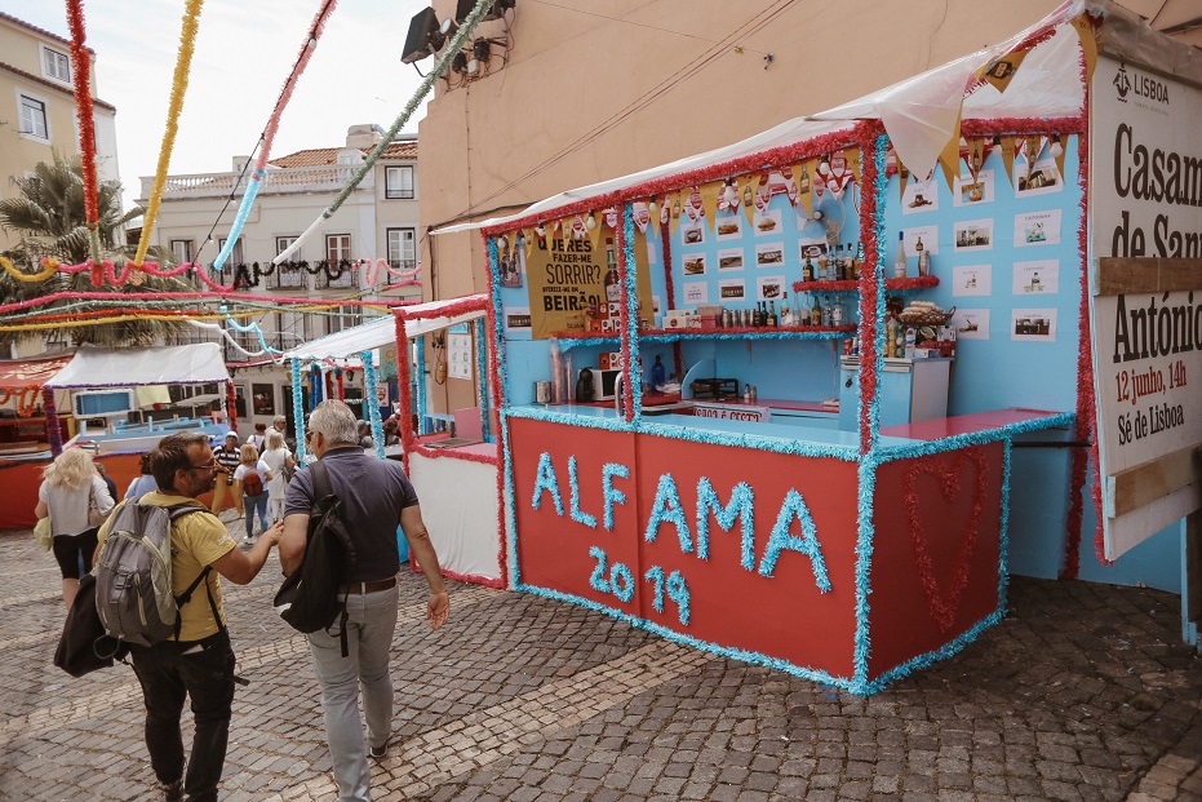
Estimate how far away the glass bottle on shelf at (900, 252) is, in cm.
636.3
